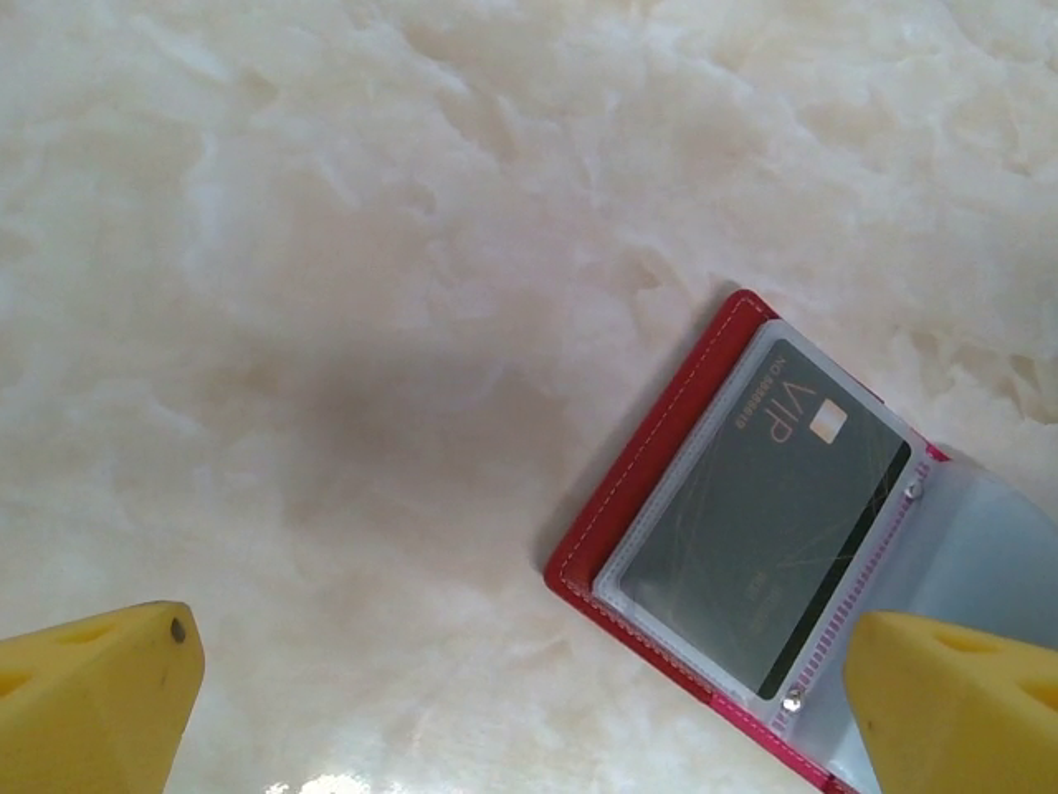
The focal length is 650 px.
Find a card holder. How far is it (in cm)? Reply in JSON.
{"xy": [662, 480], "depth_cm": 17.8}
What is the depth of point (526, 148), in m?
0.193
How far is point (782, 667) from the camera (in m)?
0.173
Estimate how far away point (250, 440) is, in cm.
16.9
